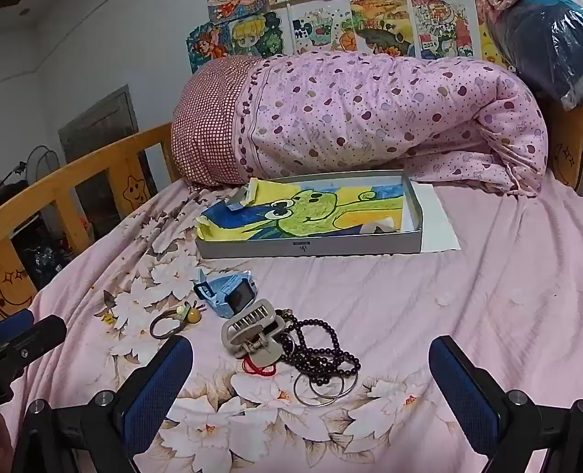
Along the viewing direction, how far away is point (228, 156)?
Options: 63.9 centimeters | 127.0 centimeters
63.9 centimeters
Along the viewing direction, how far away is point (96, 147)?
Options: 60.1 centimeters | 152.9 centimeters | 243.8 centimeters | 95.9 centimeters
152.9 centimeters
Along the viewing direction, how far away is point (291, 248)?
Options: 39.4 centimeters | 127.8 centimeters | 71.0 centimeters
39.4 centimeters
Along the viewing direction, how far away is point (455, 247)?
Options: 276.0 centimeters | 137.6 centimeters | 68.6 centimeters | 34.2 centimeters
34.2 centimeters
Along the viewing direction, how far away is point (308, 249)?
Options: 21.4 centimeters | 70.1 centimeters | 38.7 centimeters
38.7 centimeters
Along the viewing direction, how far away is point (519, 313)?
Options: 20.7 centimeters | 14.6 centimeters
20.7 centimeters
